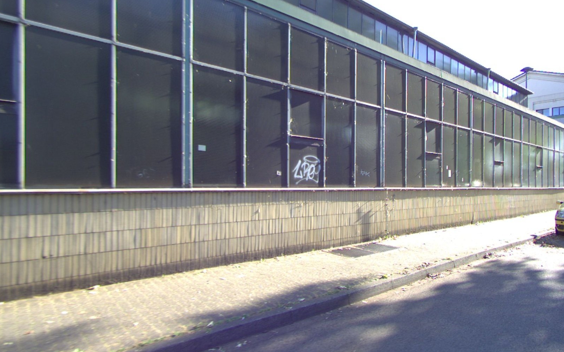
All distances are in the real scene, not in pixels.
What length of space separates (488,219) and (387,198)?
601 centimetres

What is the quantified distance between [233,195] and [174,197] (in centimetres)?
98

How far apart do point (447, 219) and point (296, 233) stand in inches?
231

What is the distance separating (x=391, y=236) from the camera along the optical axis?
8295 millimetres

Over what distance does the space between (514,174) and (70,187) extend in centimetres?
1549

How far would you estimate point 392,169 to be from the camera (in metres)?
8.77

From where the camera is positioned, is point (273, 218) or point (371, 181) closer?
point (273, 218)

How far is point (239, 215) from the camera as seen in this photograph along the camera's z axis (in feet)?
19.4

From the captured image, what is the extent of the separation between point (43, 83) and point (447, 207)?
1003 centimetres

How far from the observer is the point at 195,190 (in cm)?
545

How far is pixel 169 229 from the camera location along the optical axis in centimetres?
520

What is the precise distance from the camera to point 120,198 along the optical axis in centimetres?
478

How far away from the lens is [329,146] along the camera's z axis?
7342 mm

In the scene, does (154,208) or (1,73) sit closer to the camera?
(1,73)

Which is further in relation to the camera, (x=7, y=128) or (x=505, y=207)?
(x=505, y=207)

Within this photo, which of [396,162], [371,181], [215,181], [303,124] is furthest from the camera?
[396,162]

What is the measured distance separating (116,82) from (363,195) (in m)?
5.37

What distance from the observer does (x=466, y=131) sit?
11094mm

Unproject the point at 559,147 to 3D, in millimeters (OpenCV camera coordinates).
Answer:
(14780, -1443, 17971)

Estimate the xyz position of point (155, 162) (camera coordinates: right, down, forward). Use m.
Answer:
(-1.84, -0.19, 5.16)

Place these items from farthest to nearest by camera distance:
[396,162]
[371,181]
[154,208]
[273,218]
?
[396,162] → [371,181] → [273,218] → [154,208]

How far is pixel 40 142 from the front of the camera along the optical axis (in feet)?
14.3

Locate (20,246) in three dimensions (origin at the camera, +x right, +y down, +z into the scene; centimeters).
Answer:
(-301, 79, 413)
